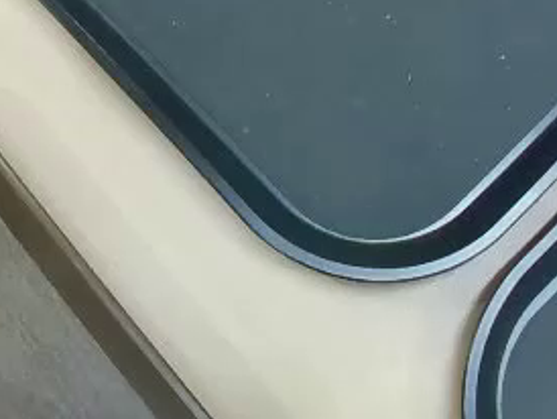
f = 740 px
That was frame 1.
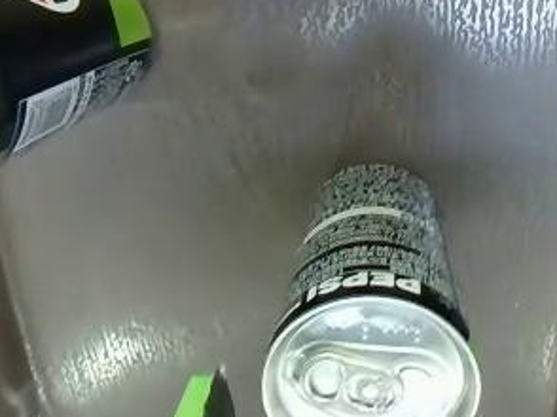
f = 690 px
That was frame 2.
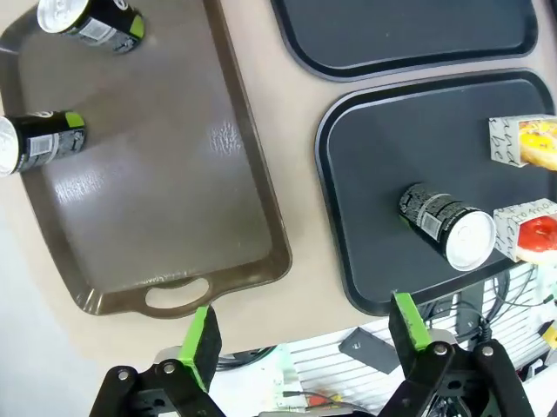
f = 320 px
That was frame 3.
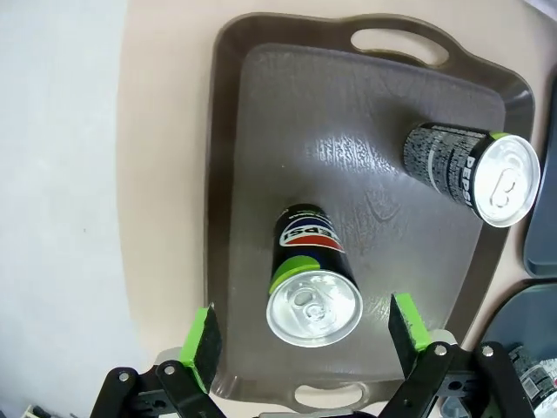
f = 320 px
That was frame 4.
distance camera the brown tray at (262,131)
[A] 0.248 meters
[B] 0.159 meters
[A] 0.248 meters
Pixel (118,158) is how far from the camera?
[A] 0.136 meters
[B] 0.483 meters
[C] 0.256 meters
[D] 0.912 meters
[C] 0.256 meters
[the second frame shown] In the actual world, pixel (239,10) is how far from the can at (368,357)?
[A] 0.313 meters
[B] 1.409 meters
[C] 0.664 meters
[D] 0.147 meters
[D] 0.147 meters
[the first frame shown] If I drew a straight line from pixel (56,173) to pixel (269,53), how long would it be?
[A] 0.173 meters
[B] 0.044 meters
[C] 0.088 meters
[C] 0.088 meters
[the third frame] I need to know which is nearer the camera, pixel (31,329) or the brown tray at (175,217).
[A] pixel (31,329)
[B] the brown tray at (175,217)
[B] the brown tray at (175,217)
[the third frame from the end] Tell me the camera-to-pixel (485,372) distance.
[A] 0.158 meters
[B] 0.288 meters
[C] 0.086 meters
[B] 0.288 meters
